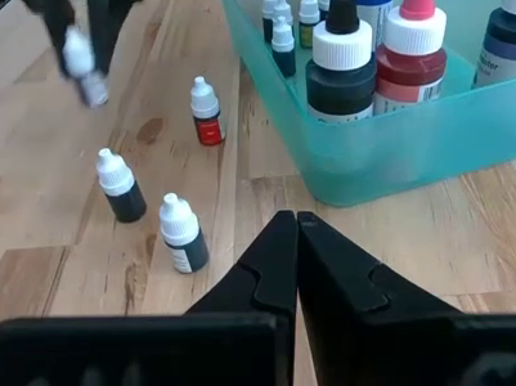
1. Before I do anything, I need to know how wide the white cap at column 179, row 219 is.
1.8 cm
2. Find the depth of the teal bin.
20.9 cm
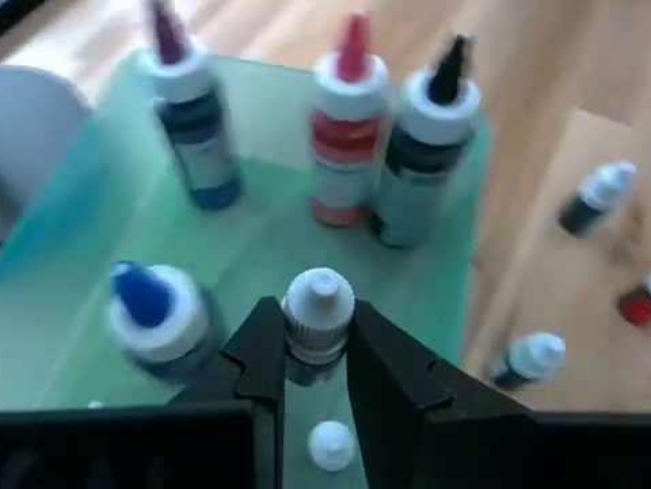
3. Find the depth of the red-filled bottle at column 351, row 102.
17.6 cm
